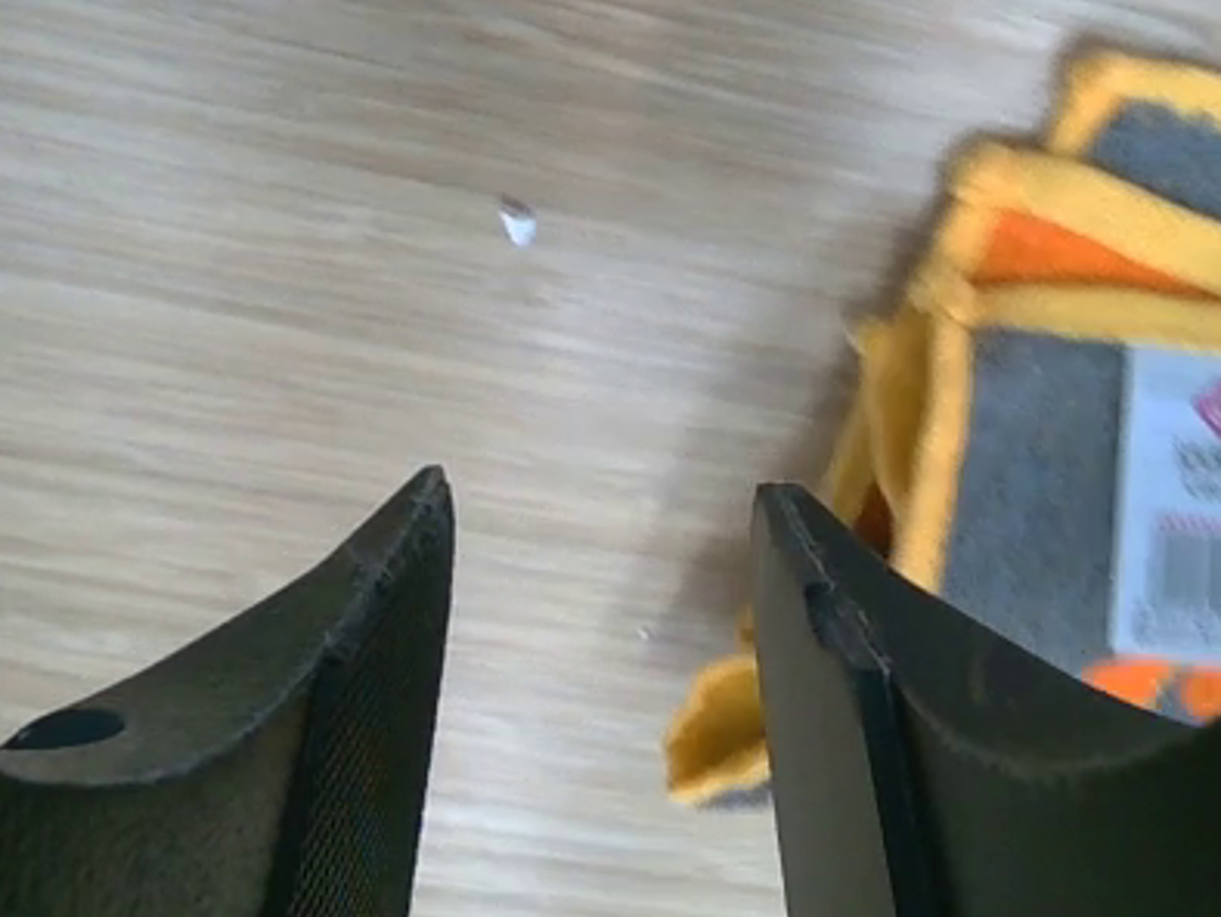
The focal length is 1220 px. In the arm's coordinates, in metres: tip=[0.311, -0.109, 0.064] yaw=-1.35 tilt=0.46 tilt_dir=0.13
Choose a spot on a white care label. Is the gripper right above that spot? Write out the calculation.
White care label: at (1216, 580)
Spot straight below the gripper: (599, 334)
Offset right in the image: about 0.091 m
Offset up in the image: about -0.027 m
Image right, in the arm's axes = (cos(yaw), sin(yaw)) = (cos(-1.35), sin(-1.35)) = (0.219, -0.976)
Image up, in the arm's axes = (-sin(yaw), cos(yaw)) = (0.976, 0.219)
Move = offset right * image right + offset up * image up = 0.091 * (0.219, -0.976) + (-0.027) * (0.976, 0.219) = (-0.006, -0.095) m
Goal = tip + move = (0.311, -0.109) + (-0.006, -0.095) = (0.305, -0.204) m
Length of the move = sqrt((-0.006)^2 + (-0.095)^2) = 0.095 m
Lined up (within 0.02 m)? 0.095 >= 0.02, so no
